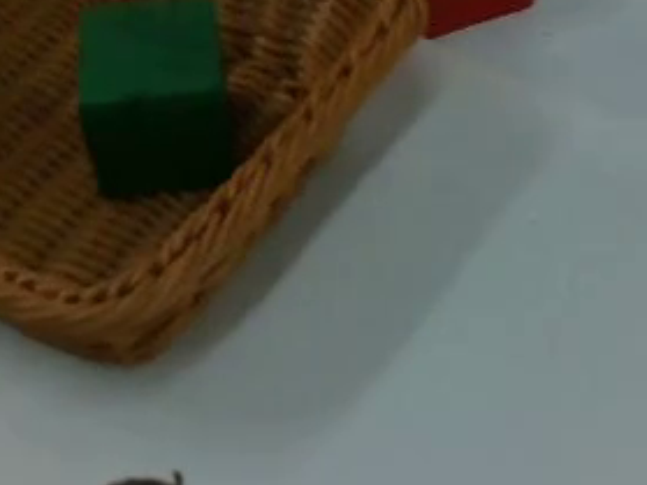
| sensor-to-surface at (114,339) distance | 43.3 cm |
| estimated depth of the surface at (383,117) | 54.0 cm |
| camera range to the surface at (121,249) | 48.6 cm |
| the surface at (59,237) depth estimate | 49.1 cm |
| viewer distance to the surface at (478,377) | 46.4 cm |
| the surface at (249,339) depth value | 47.5 cm |
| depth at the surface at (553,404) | 45.7 cm |
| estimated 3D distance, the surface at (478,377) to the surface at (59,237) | 15.2 cm |
